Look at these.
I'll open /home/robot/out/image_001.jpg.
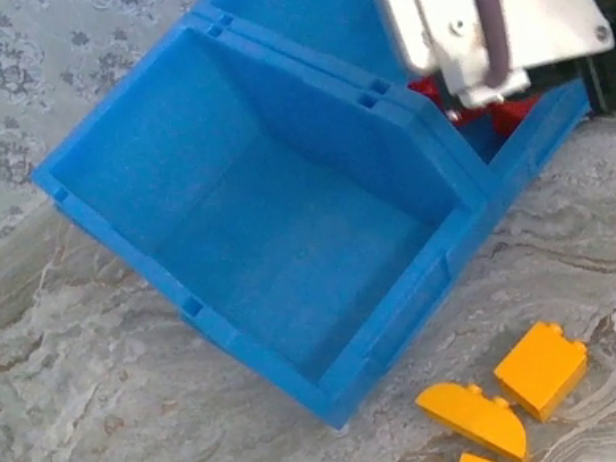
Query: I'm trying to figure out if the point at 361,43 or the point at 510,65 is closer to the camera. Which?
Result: That's the point at 510,65.
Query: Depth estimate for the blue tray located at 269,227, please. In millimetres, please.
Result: It's roughly 463mm from the lens.
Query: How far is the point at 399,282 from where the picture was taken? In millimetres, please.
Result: It's roughly 341mm from the lens.
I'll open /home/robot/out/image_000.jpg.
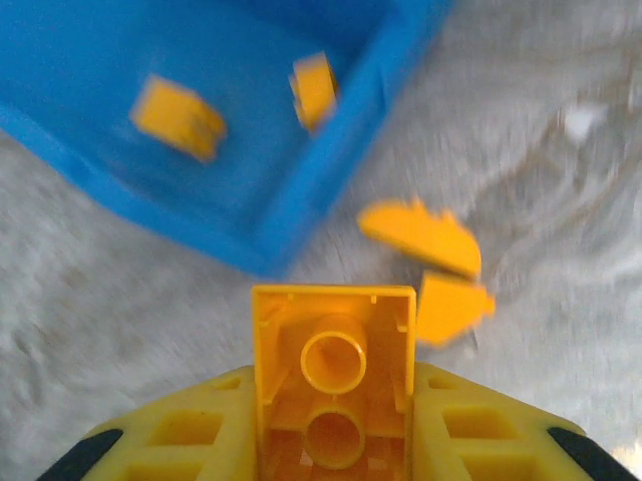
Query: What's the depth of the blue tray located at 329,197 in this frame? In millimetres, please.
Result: I'd say 212mm.
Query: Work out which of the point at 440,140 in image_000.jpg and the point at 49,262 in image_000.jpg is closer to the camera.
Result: The point at 440,140 in image_000.jpg, I think.
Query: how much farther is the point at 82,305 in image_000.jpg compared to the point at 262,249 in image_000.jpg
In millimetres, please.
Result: Around 93mm, I think.
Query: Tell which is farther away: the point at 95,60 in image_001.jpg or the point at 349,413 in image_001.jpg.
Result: The point at 95,60 in image_001.jpg, by depth.
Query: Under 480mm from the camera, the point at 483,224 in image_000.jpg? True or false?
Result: True.
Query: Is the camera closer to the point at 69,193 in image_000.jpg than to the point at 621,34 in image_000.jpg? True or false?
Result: False.
